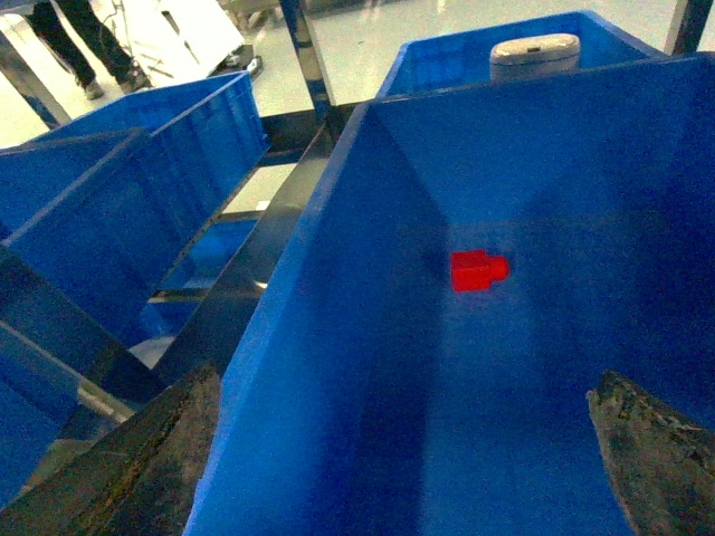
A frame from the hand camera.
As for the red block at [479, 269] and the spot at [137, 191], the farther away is the spot at [137, 191].
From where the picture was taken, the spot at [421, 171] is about 53.5 cm away.
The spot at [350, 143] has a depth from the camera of 41.5 cm.
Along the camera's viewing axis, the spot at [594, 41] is 67.9 cm out.
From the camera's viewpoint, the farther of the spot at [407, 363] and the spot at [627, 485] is the spot at [407, 363].
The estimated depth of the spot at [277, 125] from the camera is 96.6 cm.
